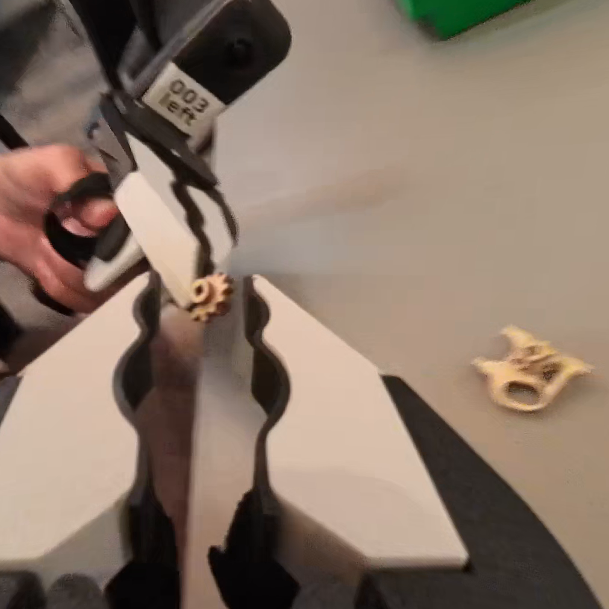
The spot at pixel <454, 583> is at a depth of 6.4 centimeters.
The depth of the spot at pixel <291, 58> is 47.7 centimeters.
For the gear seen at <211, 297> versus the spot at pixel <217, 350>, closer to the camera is the gear seen at <211, 297>.
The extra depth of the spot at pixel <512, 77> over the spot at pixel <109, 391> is 26.5 centimeters.
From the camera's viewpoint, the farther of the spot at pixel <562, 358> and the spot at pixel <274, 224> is the spot at pixel <274, 224>.
